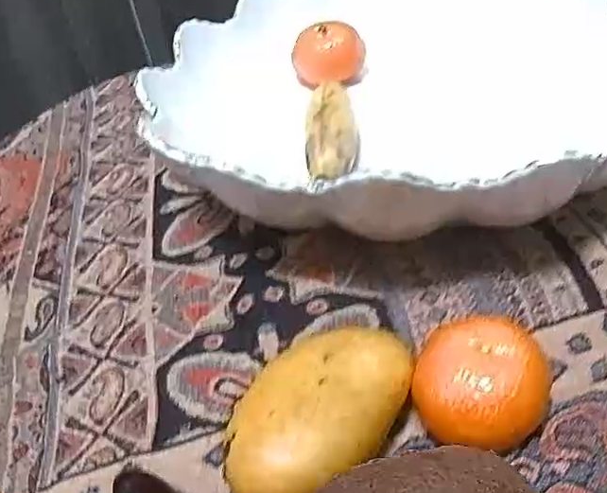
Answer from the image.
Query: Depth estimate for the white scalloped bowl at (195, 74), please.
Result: 33.9 cm
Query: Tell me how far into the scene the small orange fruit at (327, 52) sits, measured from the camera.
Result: 35.6 cm
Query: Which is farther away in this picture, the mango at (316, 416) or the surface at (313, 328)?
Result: the surface at (313, 328)
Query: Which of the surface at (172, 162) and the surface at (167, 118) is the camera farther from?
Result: the surface at (167, 118)
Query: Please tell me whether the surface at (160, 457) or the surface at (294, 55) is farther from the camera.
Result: the surface at (294, 55)
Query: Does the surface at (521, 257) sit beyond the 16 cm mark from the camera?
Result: yep
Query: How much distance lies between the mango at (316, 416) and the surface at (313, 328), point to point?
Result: 7.1 cm
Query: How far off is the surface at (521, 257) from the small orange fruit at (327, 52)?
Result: 18.8 cm
